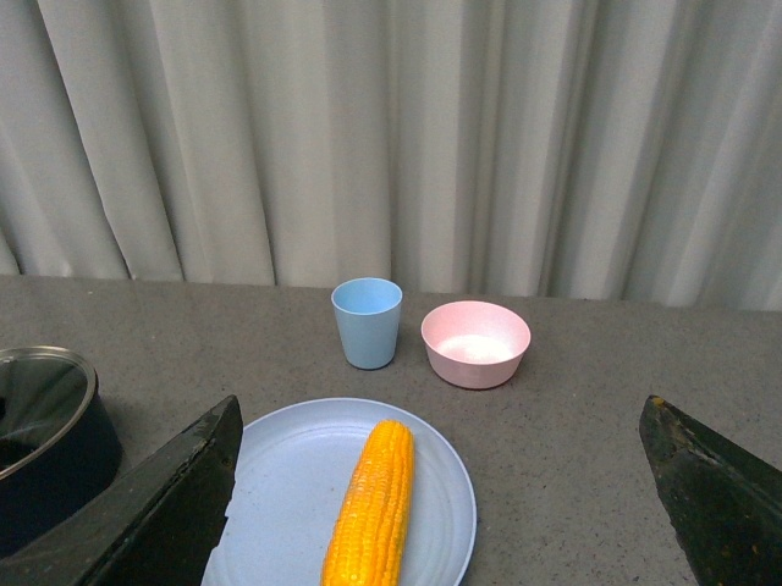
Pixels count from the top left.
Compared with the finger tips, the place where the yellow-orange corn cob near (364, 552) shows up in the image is lower.
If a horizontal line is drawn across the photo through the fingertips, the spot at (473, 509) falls below it.
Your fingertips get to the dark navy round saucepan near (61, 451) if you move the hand 255 millimetres to the left, 209 millimetres down and 178 millimetres forward.
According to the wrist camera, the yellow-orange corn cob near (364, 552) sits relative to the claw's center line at 225 millimetres down.
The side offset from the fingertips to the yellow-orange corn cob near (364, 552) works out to 26 millimetres to the left.
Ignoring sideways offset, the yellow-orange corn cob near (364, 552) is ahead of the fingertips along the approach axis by 110 millimetres.
